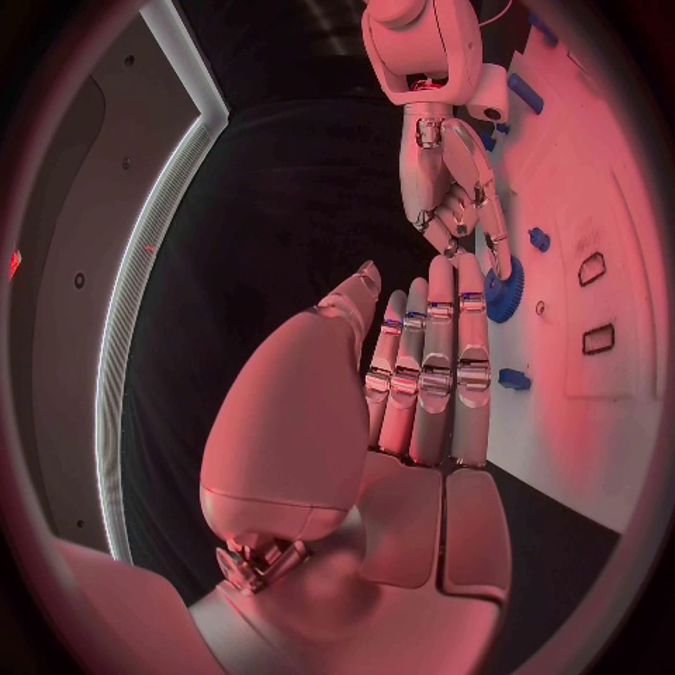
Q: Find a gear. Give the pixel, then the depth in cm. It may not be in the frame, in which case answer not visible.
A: <505, 288>, 15 centimetres
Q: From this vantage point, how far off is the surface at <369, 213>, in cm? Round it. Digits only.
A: 59
